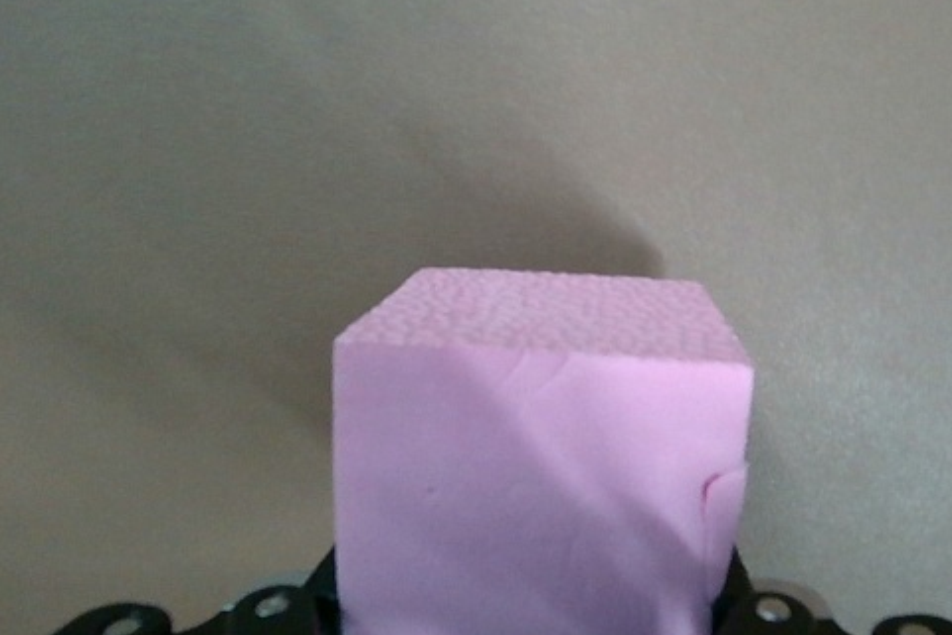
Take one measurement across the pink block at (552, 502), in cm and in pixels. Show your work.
Physical span ≈ 5.9 cm
Edges: (337, 494), (738, 510)
Span in the image = √((738 − 337)² + (510 − 494)²) = 401 px
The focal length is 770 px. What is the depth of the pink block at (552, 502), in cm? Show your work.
Distance = focal length × physical span ÷ span in the image = 770 × 5.9 ÷ 401 = 11.3 cm
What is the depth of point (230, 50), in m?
0.18
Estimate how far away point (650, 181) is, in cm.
18.2
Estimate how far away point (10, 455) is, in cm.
19.1
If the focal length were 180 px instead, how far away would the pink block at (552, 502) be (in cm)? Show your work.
Distance = focal length × physical span ÷ span in the image = 180 × 5.9 ÷ 401 = 2.6 cm
